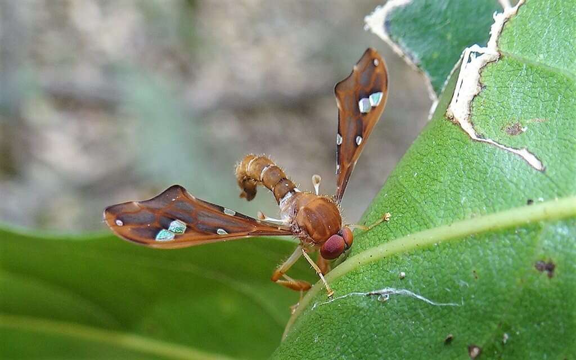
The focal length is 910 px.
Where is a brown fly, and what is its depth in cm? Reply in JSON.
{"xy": [293, 202], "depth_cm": 5.2}
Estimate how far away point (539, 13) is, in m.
0.041
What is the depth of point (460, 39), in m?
0.049
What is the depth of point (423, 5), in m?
0.050
